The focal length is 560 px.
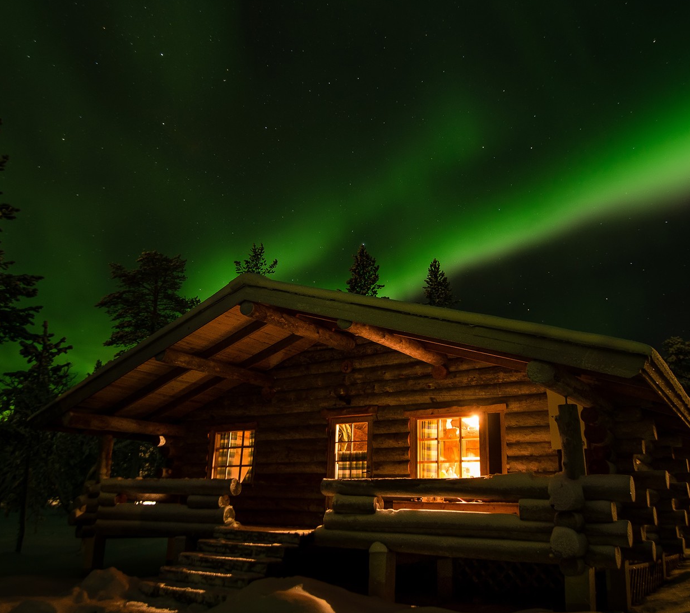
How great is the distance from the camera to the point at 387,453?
11.3 meters

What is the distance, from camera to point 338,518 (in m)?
8.51

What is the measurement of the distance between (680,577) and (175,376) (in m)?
11.1

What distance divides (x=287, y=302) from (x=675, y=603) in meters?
7.72

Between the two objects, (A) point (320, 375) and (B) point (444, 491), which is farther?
(A) point (320, 375)

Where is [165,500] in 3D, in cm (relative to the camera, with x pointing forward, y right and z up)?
(1438, -444, -486)

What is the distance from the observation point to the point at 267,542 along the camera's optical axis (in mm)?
9515

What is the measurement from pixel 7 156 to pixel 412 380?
14334 mm

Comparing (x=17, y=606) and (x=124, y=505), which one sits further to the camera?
(x=124, y=505)

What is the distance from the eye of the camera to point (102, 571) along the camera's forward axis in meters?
9.26

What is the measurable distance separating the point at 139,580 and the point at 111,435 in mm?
5356

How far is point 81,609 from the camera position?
305 inches

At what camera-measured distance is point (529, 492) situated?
274 inches

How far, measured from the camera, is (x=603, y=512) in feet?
21.3

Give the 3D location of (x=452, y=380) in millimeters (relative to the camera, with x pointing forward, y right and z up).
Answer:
(10684, 2071, -1435)

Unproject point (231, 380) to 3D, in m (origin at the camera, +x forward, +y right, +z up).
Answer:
(13.97, -2.75, -1.81)

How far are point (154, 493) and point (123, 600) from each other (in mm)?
3186

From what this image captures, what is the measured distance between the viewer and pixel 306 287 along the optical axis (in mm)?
9996

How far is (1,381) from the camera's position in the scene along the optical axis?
1879 centimetres

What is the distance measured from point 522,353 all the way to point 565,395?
3.29 ft

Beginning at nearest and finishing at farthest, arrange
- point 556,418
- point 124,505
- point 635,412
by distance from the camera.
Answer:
point 556,418 < point 635,412 < point 124,505

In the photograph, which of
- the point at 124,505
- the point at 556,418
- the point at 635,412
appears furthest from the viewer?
the point at 124,505

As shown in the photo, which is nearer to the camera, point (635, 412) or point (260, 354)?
point (635, 412)
